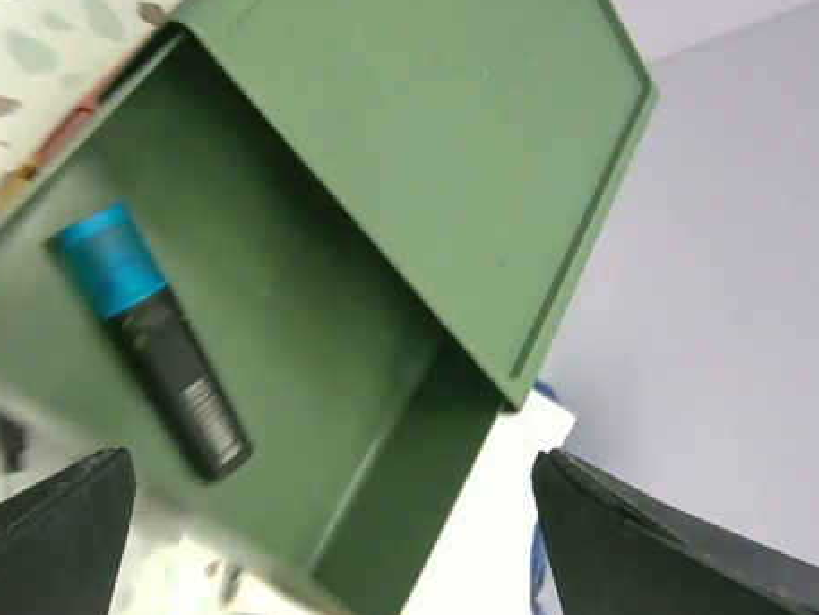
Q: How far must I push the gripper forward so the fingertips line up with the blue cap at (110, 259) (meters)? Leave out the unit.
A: 0.098
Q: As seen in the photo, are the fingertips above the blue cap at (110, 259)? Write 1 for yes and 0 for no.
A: 0
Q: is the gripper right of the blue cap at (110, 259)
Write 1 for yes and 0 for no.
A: 1
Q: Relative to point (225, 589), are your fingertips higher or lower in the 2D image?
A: higher
